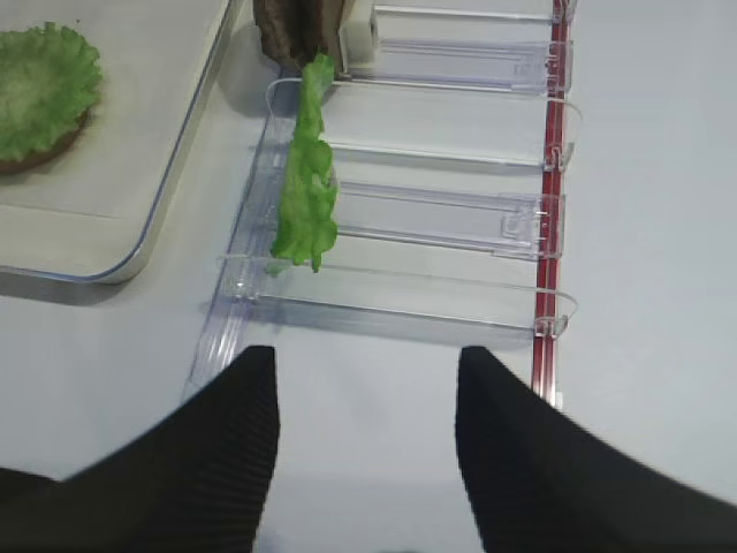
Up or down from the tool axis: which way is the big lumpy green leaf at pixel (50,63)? up
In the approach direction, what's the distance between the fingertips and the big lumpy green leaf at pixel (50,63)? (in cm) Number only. 29.7
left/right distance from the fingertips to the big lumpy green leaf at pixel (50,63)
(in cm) left 21.2
